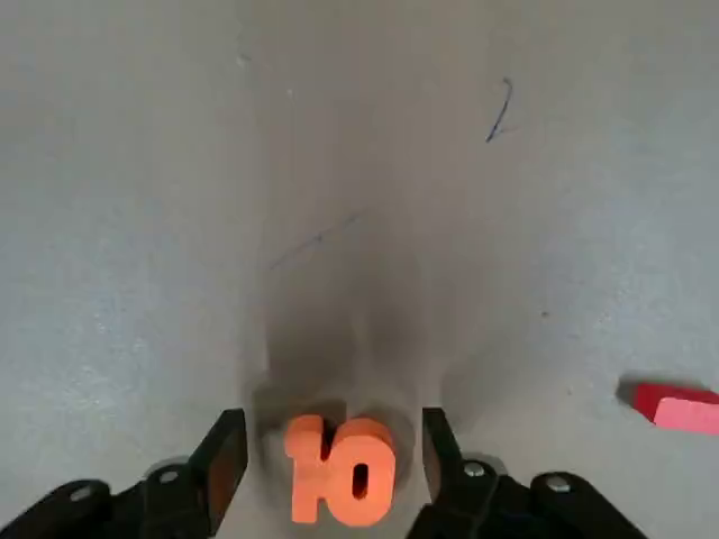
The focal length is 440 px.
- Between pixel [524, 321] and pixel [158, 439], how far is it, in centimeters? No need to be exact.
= 14
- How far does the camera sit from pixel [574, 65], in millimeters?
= 141
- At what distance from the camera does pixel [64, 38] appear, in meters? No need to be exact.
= 0.14
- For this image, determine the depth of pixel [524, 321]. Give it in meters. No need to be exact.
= 0.16
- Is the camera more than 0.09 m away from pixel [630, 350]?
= Yes.
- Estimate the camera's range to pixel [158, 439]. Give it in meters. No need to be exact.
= 0.16
